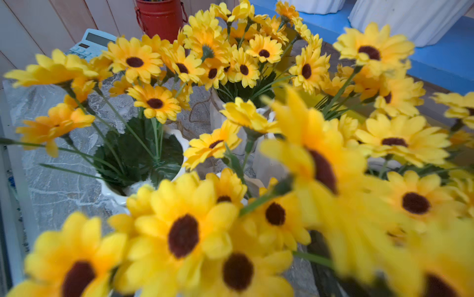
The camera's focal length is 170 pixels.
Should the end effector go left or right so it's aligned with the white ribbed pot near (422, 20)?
right
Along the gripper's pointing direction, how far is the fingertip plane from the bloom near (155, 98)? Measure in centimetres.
7.7
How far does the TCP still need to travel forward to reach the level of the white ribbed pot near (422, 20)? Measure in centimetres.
13.1
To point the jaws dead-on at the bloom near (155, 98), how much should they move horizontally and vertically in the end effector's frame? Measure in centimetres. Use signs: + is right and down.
[-6.1, -6.0]
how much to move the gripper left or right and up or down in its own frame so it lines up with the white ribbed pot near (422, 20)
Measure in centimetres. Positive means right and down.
[18.5, -11.7]
